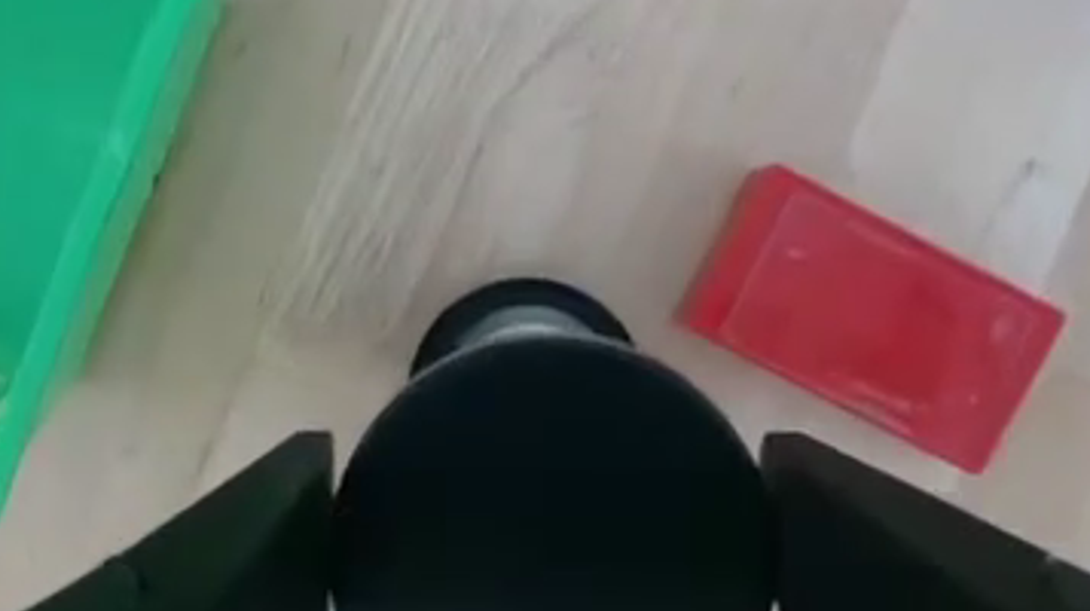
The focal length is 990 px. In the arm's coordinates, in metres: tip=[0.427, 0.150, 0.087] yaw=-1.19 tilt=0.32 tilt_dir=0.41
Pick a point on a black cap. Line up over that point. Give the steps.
Black cap: at (545, 560)
Spot straight below the gripper: (545, 467)
Offset right in the picture ≈ -0.001 m
Offset up in the picture ≈ -0.006 m
Picture right, in the arm's axes = (cos(yaw), sin(yaw)) = (cos(-1.19), sin(-1.19)) = (0.372, -0.928)
Picture up, in the arm's axes = (-sin(yaw), cos(yaw)) = (0.928, 0.372)
Move = offset right × picture right + offset up × picture up = -0.001 × (0.372, -0.928) + (-0.006) × (0.928, 0.372) = (-0.006, -0.001) m
New position = tip + move = (0.427, 0.150) + (-0.006, -0.001) = (0.421, 0.149) m
Distance to move = √((-0.006)² + (-0.001)²) = 0.006 m
Lined up to begin with (within 0.02 m)? 0.006 < 0.02, so yes
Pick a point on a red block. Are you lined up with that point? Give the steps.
Red block: at (871, 316)
Spot straight below the gripper: (545, 467)
Offset right in the picture ≈ 0.064 m
Offset up in the picture ≈ 0.013 m
Picture right, in the arm's axes = (cos(yaw), sin(yaw)) = (cos(-1.19), sin(-1.19)) = (0.372, -0.928)
Picture up, in the arm's axes = (-sin(yaw), cos(yaw)) = (0.928, 0.372)
Move = offset right × picture right + offset up × picture up = 0.064 × (0.372, -0.928) + 0.013 × (0.928, 0.372) = (0.036, -0.055) m
New position = tip + move = (0.427, 0.150) + (0.036, -0.055) = (0.463, 0.095) m
Distance to move = √(0.036² + (-0.055)²) = 0.066 m
Lined up (within 0.02 m)? 0.066 ≥ 0.02, so no
